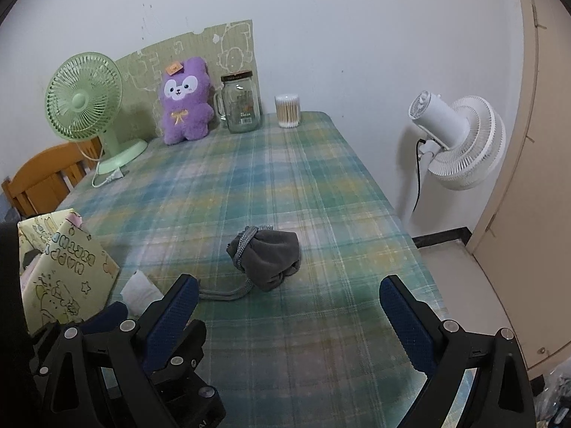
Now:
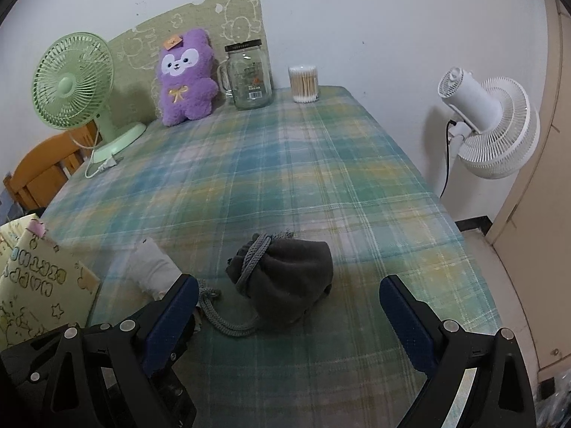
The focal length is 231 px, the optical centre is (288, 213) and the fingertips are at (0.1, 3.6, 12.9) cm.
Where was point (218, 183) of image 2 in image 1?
[217, 195]
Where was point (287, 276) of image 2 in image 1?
[268, 252]
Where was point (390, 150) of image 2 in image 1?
[355, 168]
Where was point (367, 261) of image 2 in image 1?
[326, 248]
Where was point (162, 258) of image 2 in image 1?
[173, 249]
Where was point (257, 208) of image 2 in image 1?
[247, 213]
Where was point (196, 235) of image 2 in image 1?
[201, 233]
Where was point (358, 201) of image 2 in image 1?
[323, 208]
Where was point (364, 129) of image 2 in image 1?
[335, 151]
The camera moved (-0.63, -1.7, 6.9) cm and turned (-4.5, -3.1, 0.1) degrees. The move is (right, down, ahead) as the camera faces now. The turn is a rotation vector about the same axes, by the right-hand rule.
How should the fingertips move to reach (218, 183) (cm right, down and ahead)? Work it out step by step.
Match in image 1: (217, 195)
Lens distortion: too large to triangulate
Depth by eye ≈ 24.8 cm
Right of the camera ≈ -7.8 cm
Down from the camera ≈ -3.3 cm
Offset = (right, down, depth) - fingertips = (-7.8, -3.3, 24.8) - (0.1, 3.6, 12.9) = (-7.9, -6.9, 11.9) cm
If I closed now, would that point be between the fingertips? no
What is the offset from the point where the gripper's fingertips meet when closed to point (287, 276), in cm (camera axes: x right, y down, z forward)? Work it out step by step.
Match in image 1: (268, 252)
Lens distortion: small
With the camera's turn undone = (268, 252) rotated by (4.5, 3.1, -0.1) degrees = (281, 233)
Shift in y = 233 - 276 = -43 px
Pixels from centre = 233 - 213 = 20 px
Depth = (focal length * move down - pixels from centre * move ahead) / shift = (231 * (-1.7) - 20 * 6.9) / (-43) = (-392.7 - 138) / (-43) = -530.7 / (-43) = 12.3 cm
Right of the camera ≈ -0.1 cm
Down from the camera ≈ 3.5 cm
Offset = (right, down, depth) - fingertips = (-0.1, 3.5, 12.3) - (0.1, 3.6, 12.9) = (-0.2, -0.1, -0.6) cm
If I closed now, would that point be between the fingertips? yes
